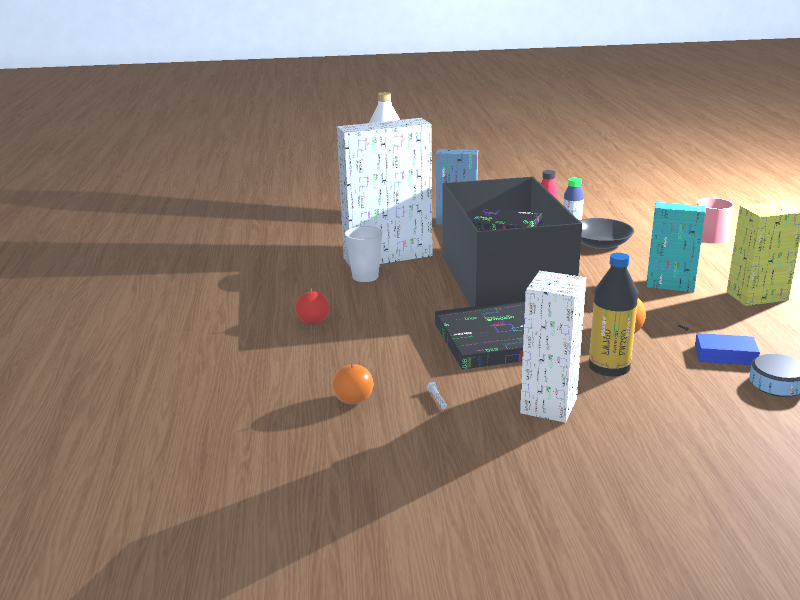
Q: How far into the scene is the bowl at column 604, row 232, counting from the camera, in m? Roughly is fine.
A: 2.0
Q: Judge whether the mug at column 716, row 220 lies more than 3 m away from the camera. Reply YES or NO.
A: NO.
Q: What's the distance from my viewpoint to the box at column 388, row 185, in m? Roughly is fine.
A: 1.8
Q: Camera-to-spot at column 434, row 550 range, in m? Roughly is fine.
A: 1.0
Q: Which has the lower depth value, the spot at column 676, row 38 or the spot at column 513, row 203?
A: spot at column 513, row 203
